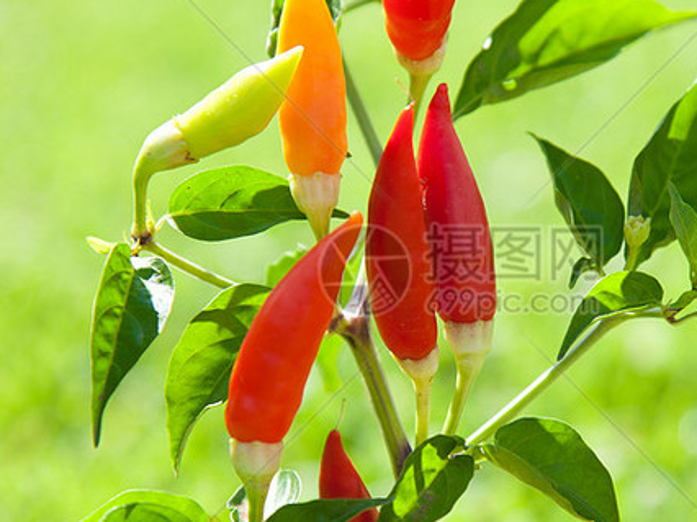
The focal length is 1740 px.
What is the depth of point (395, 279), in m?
0.310
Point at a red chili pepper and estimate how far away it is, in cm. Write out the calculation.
Pixel: (458, 247)
Endpoints: (439, 87), (455, 431)
Size in the image = √((455 - 439)² + (431 - 87)²) = 344 px
Actual size ≈ 6.3 cm
Depth = focal length · actual size / size in the image = 1740 · 6.3 / 344 = 31.9 cm
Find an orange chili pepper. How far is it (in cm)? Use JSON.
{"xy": [311, 99], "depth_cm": 30.8}
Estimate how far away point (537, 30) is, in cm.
34.0
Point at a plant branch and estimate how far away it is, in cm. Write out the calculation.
Pixel: (552, 375)
Endpoints: (467, 444), (660, 308)
Size in the image = √((660 - 467)² + (444 - 308)²) = 236 px
Actual size ≈ 4.5 cm
Depth = focal length · actual size / size in the image = 1740 · 4.5 / 236 = 33.2 cm
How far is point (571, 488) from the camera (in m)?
0.307
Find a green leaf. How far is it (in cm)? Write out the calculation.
Pixel: (555, 43)
Endpoints: (460, 87), (692, 13)
Size in the image = √((692 - 460)² + (87 - 13)²) = 244 px
Actual size ≈ 4.8 cm
Depth = focal length · actual size / size in the image = 1740 · 4.8 / 244 = 34.2 cm
